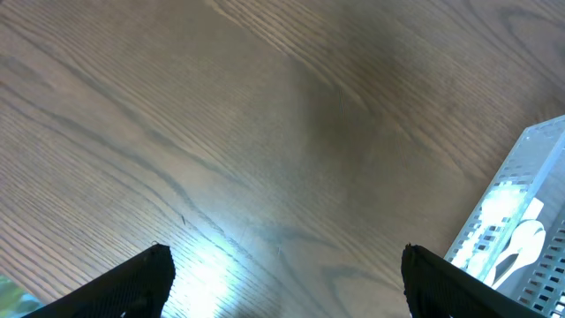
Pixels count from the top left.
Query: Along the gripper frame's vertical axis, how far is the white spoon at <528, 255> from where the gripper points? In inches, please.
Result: 8.1 in down
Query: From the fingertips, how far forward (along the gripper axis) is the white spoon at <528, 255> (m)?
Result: 0.210 m
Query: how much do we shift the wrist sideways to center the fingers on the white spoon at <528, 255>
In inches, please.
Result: 12.7 in to the right
